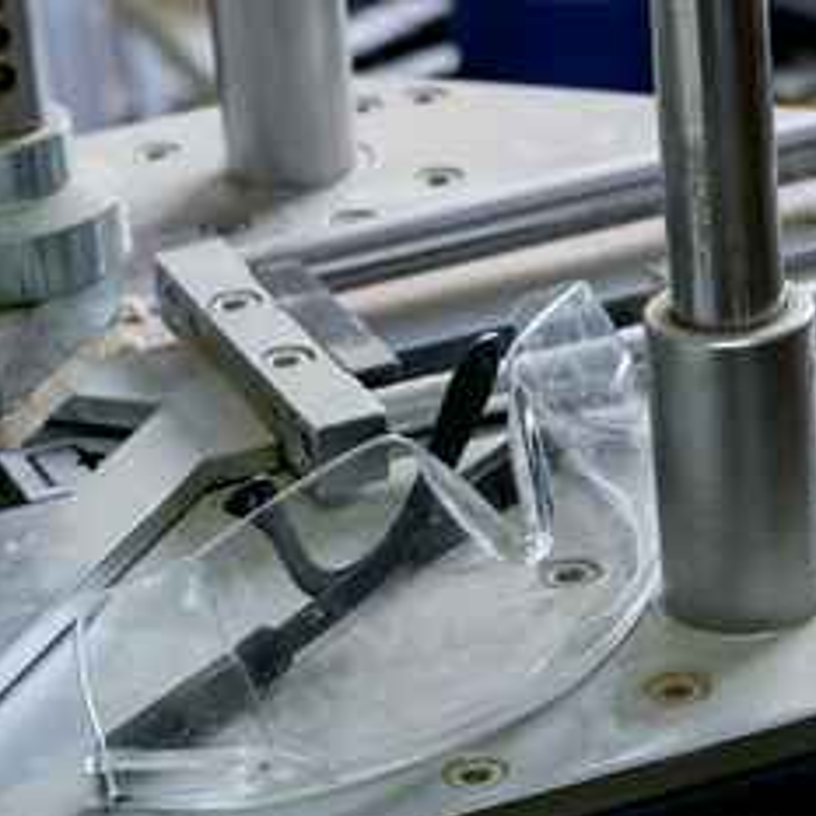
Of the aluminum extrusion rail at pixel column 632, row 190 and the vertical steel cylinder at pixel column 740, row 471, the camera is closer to the vertical steel cylinder.
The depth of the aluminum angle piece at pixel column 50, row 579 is 1.2 metres.
